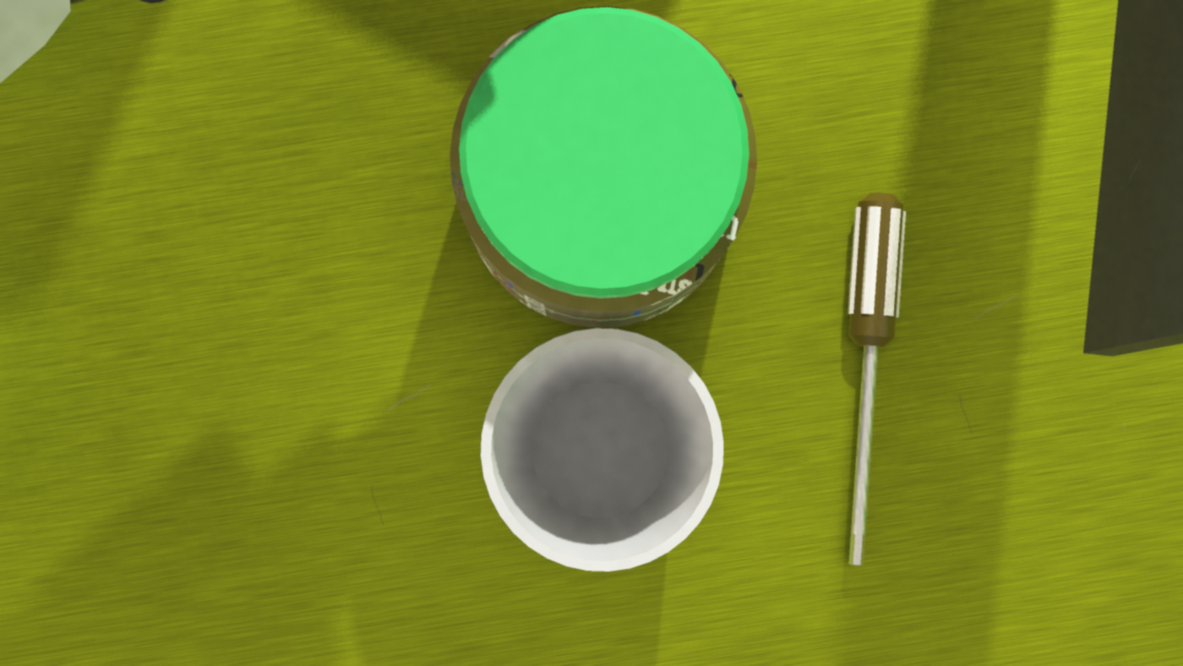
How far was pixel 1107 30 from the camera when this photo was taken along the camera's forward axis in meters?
0.849

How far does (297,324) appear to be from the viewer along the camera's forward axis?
84.3 centimetres

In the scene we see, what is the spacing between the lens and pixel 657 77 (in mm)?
729

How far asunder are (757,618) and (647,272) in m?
0.163

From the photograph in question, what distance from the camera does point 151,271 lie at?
844 mm

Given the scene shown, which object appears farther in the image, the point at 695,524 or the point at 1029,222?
the point at 1029,222

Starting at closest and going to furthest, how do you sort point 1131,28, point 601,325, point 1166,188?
point 1166,188, point 1131,28, point 601,325

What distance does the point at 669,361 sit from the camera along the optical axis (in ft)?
2.500

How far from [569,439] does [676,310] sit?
0.181 ft

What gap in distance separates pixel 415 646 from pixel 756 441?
130mm

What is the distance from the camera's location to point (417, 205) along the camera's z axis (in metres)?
0.845

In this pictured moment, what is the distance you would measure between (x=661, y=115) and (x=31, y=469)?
25.5cm

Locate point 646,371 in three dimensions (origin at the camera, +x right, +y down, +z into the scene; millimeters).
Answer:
(17, 12, 797)

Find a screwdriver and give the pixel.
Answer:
(872,325)

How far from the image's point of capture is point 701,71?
729mm

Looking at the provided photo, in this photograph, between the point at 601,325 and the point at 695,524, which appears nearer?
the point at 695,524

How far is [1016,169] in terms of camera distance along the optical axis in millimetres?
847

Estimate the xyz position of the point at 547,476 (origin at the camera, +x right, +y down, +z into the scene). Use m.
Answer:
(-0.014, 0.047, 0.837)
